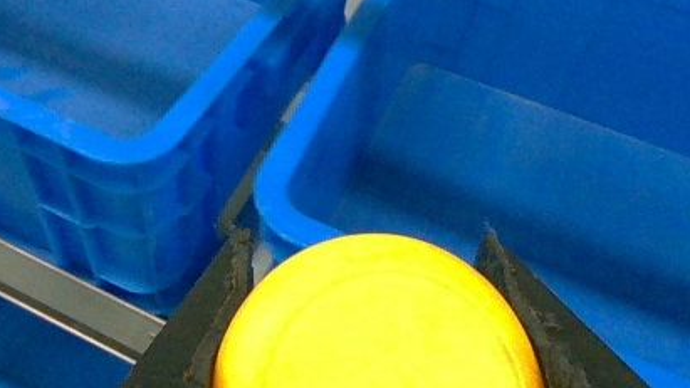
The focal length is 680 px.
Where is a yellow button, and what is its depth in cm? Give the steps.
Location: (378, 372)
Opposite edges: (215, 365), (538, 365)
Apparent size = 538 − 215 = 323 px
Actual size ≈ 3.5 cm
Distance = focal length × actual size / apparent size = 680 × 3.5 / 323 = 7.4 cm
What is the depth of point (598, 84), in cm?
53.6
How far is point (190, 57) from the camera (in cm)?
57.7
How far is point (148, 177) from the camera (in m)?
0.322
